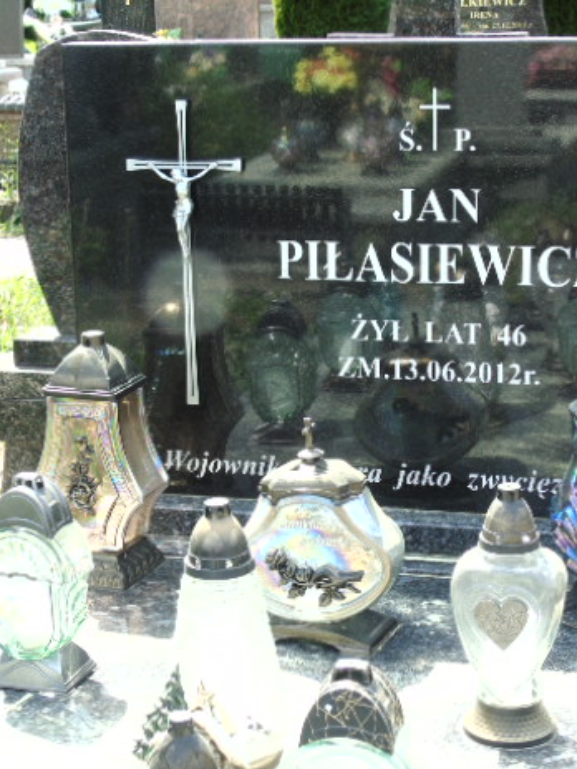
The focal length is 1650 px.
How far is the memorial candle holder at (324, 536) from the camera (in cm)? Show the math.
Edge pixels: (306, 417), (373, 654)
Physical size ≈ 34.4 cm
Size in pixels = sqrt((373 - 306)^2 + (654 - 417)^2) = 246 px
Depth = focal length * physical size / size in pixels = 1650 * 34.4 / 246 = 230.7 cm
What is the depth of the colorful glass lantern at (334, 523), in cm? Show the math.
Edge pixels: (306, 417), (373, 654)
Physical size ≈ 34.4 cm
Size in pixels = sqrt((373 - 306)^2 + (654 - 417)^2) = 246 px
Depth = focal length * physical size / size in pixels = 1650 * 34.4 / 246 = 230.7 cm
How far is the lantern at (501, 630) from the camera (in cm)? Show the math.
Edge pixels: (517, 483), (496, 747)
Physical size ≈ 31.9 cm
Size in pixels = sqrt((517 - 496)^2 + (747 - 483)^2) = 265 px
Depth = focal length * physical size / size in pixels = 1650 * 31.9 / 265 = 198.6 cm
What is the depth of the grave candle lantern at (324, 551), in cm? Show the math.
Edge pixels: (306, 417), (373, 654)
Physical size ≈ 34.4 cm
Size in pixels = sqrt((373 - 306)^2 + (654 - 417)^2) = 246 px
Depth = focal length * physical size / size in pixels = 1650 * 34.4 / 246 = 230.7 cm
